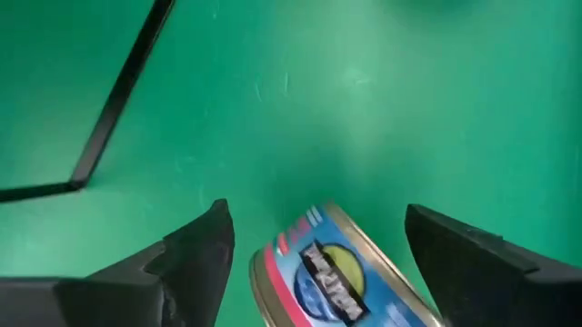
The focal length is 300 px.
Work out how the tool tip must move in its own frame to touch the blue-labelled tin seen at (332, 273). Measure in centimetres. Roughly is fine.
0 centimetres to the right / 1 centimetre down / 2 centimetres back
